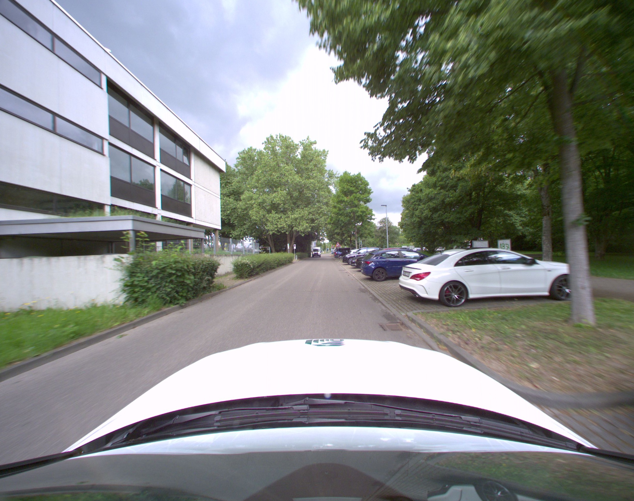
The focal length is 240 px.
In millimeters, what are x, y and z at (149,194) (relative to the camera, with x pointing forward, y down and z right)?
(12855, -2916, -9339)

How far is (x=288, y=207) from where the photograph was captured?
37.6 metres

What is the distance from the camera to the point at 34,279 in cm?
626

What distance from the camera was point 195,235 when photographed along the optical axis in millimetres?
9273

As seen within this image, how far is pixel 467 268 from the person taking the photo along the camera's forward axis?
598 centimetres

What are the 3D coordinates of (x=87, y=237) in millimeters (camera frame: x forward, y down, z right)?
(7479, -359, -7370)

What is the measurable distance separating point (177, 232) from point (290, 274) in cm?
880

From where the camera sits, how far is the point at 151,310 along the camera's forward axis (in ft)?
18.9

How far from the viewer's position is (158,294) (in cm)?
612

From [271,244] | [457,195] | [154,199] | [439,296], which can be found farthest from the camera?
[271,244]

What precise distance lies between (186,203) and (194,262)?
445 inches

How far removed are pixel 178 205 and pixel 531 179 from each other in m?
18.5

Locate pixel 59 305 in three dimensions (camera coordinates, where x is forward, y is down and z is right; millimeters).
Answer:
(6211, 1460, -6866)

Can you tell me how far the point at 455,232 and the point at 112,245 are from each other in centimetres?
3092

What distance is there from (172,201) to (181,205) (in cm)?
74

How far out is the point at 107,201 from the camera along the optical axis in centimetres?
989

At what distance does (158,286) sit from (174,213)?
34.8 feet

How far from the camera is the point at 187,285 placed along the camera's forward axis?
7.08 meters

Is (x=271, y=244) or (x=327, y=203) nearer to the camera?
(x=327, y=203)

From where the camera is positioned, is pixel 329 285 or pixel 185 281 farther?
pixel 329 285

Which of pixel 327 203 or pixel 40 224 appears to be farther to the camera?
pixel 327 203

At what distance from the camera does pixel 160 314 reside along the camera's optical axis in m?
5.73

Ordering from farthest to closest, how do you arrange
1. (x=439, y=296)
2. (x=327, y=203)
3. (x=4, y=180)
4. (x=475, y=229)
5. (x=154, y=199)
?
(x=327, y=203) → (x=475, y=229) → (x=154, y=199) → (x=4, y=180) → (x=439, y=296)
